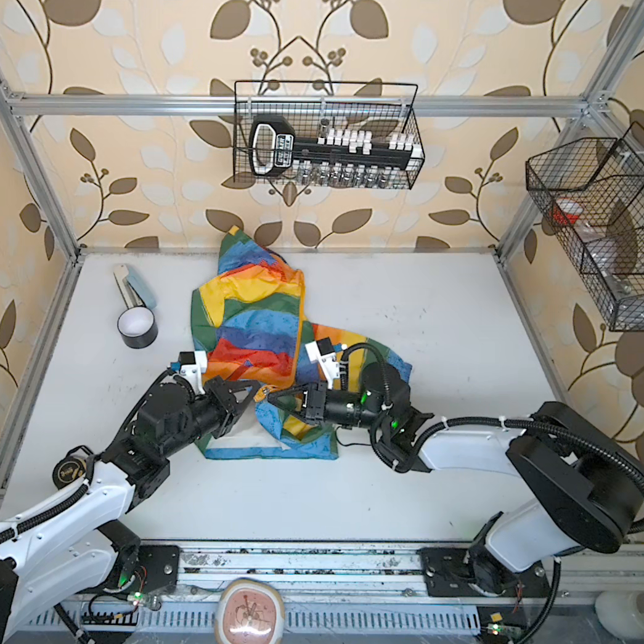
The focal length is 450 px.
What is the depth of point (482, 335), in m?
1.06
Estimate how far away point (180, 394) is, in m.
0.64
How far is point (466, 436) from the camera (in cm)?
57.4
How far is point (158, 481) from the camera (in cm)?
63.3
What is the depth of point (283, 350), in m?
0.98
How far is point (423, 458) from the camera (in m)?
0.64
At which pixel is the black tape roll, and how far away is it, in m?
(137, 326), 1.077 m
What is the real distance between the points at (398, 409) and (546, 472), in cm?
22.7
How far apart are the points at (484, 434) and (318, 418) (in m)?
0.24
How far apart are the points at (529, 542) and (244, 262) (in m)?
0.76
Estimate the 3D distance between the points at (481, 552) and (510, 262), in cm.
85.3
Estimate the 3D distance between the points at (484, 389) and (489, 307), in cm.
24.1
